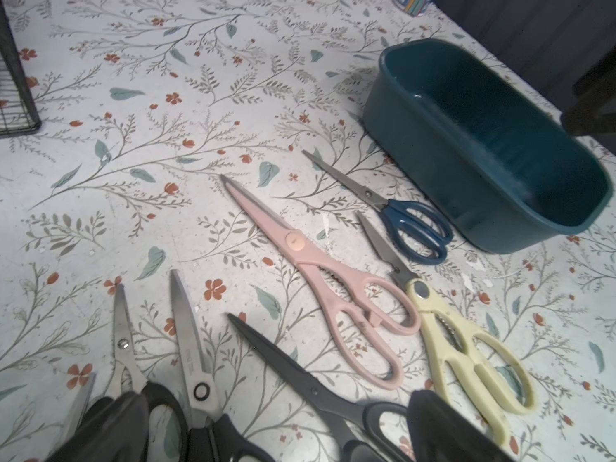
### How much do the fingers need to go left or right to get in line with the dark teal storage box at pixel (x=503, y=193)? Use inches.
7 to the right

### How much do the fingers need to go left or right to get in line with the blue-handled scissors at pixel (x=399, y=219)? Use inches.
5 to the right

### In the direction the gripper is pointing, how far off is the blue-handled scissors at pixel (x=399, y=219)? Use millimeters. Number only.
188

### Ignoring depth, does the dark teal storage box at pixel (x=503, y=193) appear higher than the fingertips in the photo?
yes

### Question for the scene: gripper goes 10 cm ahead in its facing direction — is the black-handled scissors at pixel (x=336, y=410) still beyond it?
no

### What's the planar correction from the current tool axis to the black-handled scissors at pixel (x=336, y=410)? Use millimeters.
41 to the right, 84 down

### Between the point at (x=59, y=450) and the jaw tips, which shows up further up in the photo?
the jaw tips

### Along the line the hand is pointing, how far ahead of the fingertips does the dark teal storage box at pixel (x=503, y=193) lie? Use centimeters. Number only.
16

